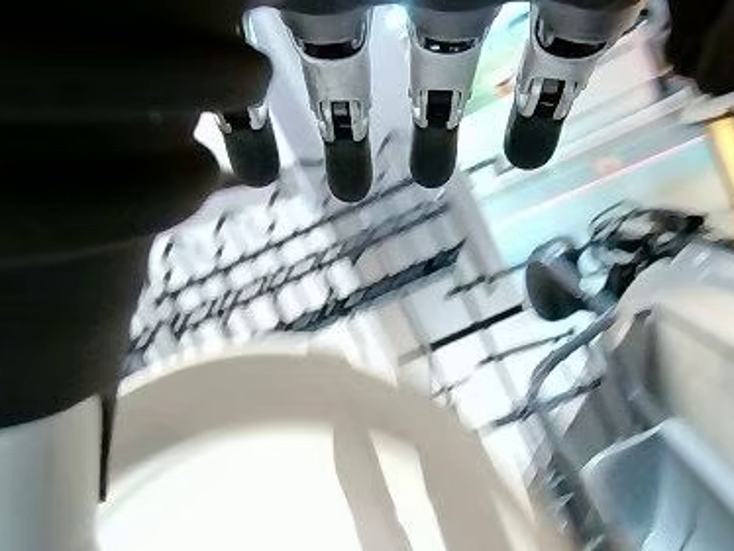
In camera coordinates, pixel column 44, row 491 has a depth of 7 centimetres.
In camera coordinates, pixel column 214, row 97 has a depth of 6 centimetres.
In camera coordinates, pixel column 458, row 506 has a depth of 14 centimetres.
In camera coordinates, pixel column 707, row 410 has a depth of 28 centimetres.
